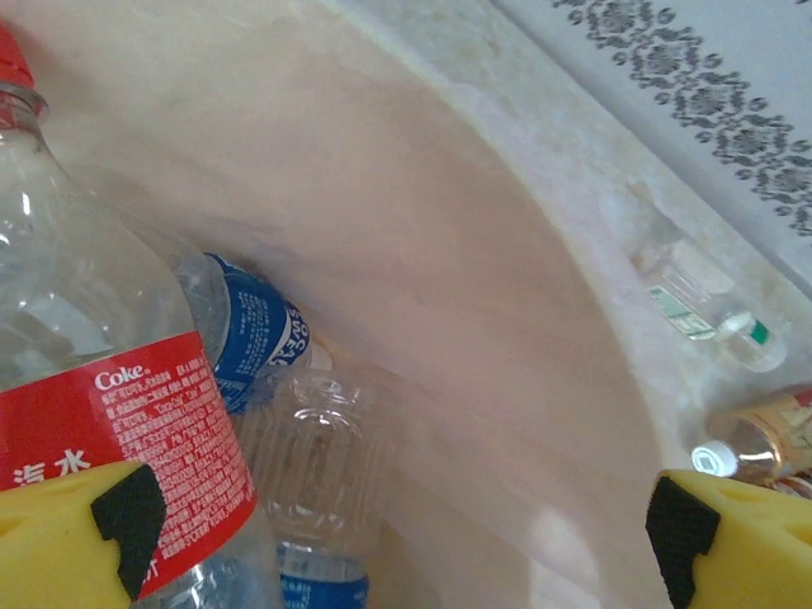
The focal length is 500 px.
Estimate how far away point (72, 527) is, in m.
0.07
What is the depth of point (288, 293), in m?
0.21
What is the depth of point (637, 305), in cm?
49.0
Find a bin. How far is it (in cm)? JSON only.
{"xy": [396, 157], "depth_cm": 12.3}
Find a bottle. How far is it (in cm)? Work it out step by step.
Position in the image: (759, 444)
Endpoints: (745, 407), (771, 481)
Size in pixels = sqrt((771 - 745)^2 + (481 - 407)^2) = 78 px
True size ≈ 6.5 cm
Depth = focal length * true size / size in pixels = 500 * 6.5 / 78 = 41.7 cm
